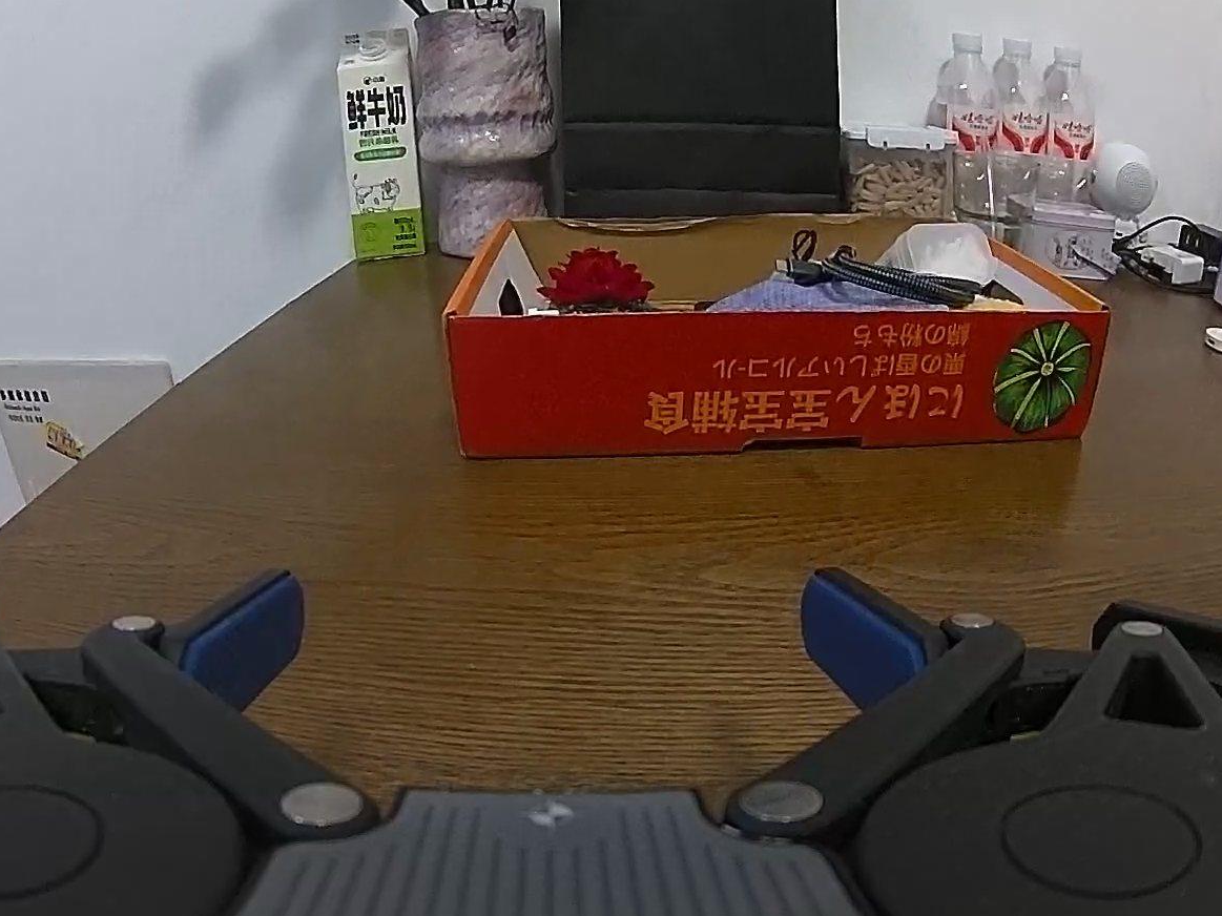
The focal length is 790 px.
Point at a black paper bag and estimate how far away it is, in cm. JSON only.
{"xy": [698, 63], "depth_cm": 65.9}
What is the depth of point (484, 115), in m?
0.693
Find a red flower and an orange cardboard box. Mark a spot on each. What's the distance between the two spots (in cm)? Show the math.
Red flower: at (595, 280), depth ≈ 41.9 cm
Orange cardboard box: at (771, 394), depth ≈ 34.6 cm
Offset across the image ≈ 9.7 cm
Depth offset = 41.9 - 34.6 = 7.3 cm
Total distance = √(offset across the image² + depth offset²) = √(9.7² + 7.3²) = 12.1 cm
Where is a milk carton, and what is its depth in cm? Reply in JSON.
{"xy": [379, 147], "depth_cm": 74.4}
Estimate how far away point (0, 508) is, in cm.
120.2
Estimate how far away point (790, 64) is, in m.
0.639
